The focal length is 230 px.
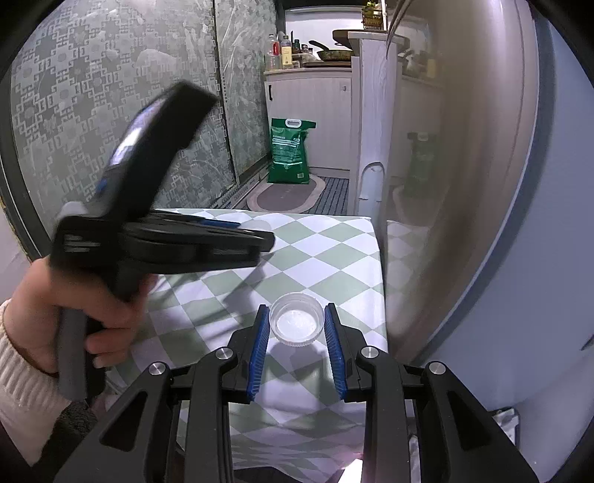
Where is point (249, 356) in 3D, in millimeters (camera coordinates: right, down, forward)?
(-18, 40, 79)

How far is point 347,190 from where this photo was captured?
4.283ft

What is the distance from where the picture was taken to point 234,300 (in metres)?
0.175

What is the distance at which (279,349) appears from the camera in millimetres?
136

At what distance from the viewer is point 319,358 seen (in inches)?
5.06

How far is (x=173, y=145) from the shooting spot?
92 millimetres

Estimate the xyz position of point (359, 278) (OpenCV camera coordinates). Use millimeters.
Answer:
(49, 22, 174)

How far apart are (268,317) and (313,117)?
138.8 centimetres

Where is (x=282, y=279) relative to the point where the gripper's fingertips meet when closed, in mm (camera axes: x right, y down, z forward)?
(-13, -12, 59)

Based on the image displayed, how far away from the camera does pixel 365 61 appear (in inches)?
13.12

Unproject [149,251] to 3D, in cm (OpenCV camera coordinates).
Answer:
(-6.2, 0.0, 8.2)

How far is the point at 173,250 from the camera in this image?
0.091 metres

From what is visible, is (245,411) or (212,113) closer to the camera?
(245,411)

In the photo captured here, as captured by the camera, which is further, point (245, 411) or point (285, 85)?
point (285, 85)

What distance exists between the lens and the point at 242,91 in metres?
1.030

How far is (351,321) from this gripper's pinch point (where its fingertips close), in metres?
0.041

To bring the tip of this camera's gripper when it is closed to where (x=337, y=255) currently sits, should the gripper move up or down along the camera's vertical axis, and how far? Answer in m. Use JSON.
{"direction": "up", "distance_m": 0.033}

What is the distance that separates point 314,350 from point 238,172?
1.224 metres

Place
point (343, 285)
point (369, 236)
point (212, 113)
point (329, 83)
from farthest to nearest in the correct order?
point (329, 83) → point (212, 113) → point (369, 236) → point (343, 285)

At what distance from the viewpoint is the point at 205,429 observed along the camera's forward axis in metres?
0.043

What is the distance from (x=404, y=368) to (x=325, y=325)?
0.054 meters

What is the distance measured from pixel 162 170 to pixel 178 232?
3.3cm

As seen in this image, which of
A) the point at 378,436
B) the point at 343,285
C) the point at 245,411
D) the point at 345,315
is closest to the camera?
the point at 378,436

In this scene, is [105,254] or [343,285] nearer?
[105,254]

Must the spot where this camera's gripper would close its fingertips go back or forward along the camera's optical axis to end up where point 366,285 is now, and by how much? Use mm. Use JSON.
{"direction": "forward", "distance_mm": 38}

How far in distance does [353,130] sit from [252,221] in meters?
0.362

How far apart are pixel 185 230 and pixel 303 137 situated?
54.04 inches
